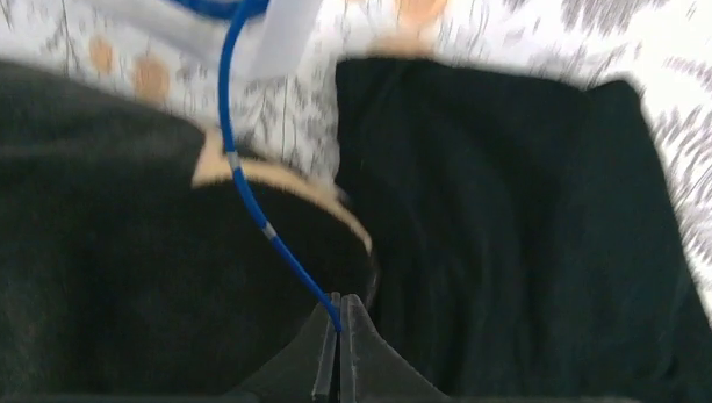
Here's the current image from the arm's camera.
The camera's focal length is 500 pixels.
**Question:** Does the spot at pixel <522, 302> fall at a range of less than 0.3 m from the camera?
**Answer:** yep

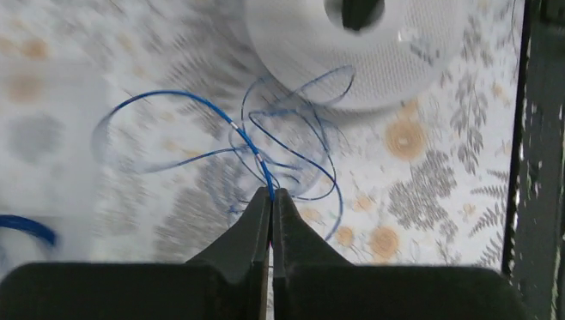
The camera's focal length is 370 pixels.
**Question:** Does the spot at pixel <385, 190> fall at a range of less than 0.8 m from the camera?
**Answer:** yep

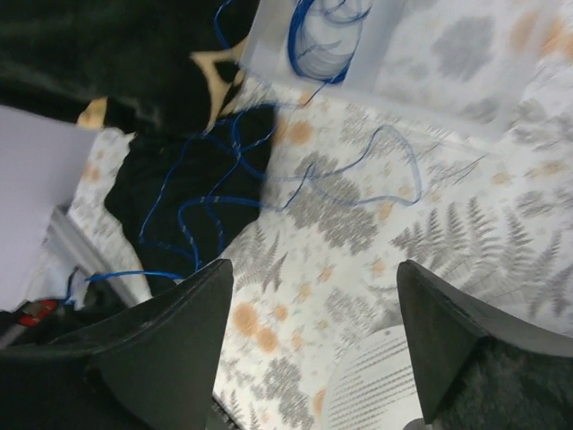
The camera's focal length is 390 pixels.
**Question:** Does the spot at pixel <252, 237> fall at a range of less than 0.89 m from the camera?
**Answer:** yep

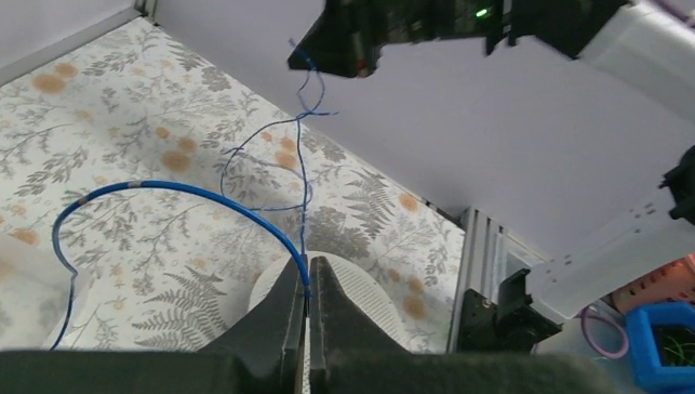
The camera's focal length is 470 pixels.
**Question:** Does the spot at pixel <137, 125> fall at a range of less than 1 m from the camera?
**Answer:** yep

